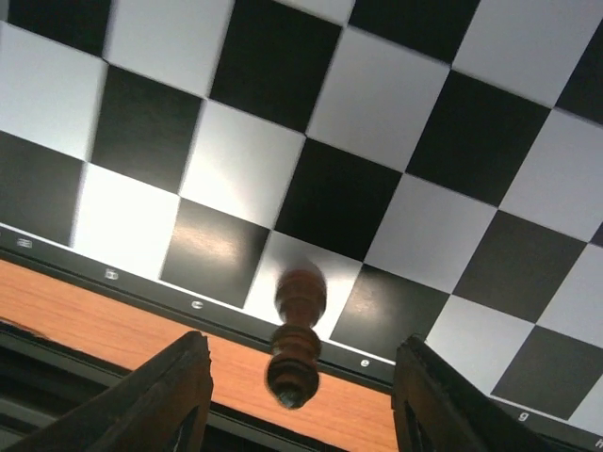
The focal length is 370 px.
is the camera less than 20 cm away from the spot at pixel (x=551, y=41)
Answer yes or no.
yes

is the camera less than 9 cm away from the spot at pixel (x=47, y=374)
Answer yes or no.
no

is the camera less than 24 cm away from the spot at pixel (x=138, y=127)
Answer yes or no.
yes

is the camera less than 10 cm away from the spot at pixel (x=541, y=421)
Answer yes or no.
no

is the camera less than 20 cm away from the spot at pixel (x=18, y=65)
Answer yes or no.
yes

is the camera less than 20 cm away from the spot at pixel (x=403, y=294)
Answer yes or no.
yes

